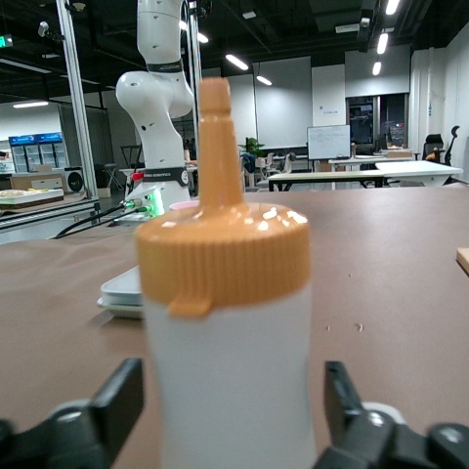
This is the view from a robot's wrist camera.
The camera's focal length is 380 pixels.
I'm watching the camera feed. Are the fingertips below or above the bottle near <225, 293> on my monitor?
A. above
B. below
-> B.
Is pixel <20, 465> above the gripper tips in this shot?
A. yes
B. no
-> B.
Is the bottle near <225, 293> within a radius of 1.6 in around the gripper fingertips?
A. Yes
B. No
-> B.
